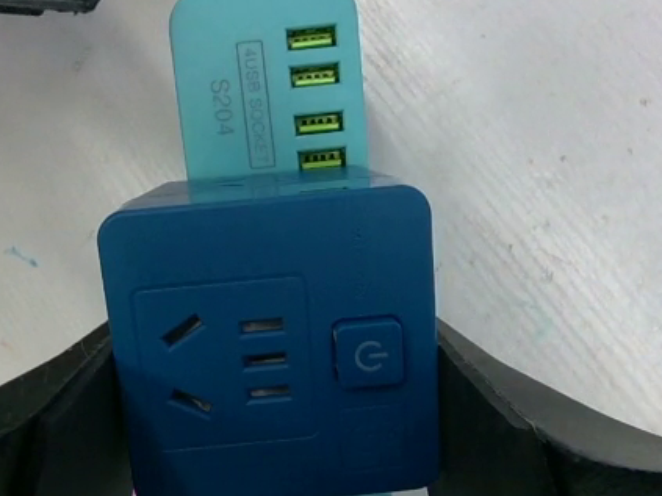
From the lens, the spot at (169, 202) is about 4.3 inches away.
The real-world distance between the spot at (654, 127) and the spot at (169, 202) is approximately 6.7 inches.
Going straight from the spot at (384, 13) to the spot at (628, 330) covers 5.4 inches.
